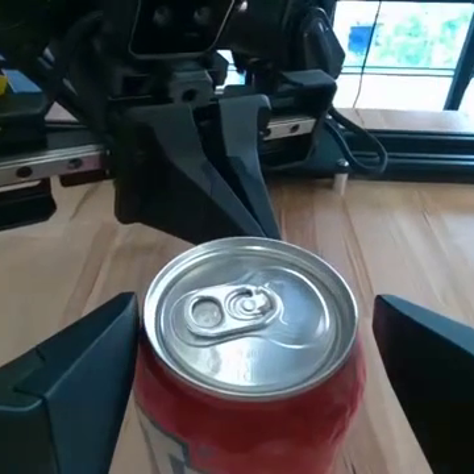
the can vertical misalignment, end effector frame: Down: 0.006 metres
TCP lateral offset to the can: Left: 0.006 metres
